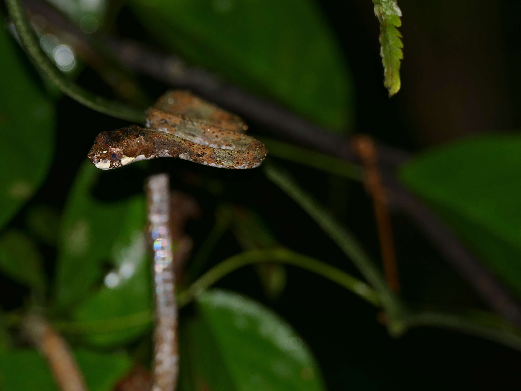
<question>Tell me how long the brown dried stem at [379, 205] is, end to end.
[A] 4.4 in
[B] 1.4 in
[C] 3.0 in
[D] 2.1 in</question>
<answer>[D]</answer>
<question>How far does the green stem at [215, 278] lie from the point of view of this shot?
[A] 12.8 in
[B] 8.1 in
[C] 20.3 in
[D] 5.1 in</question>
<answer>[B]</answer>
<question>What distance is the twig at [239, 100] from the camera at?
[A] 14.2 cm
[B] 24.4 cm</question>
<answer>[B]</answer>
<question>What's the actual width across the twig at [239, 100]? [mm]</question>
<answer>8 mm.</answer>
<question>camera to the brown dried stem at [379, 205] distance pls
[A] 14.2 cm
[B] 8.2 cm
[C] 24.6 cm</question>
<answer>[C]</answer>
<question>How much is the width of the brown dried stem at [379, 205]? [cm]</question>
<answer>0.4 cm.</answer>
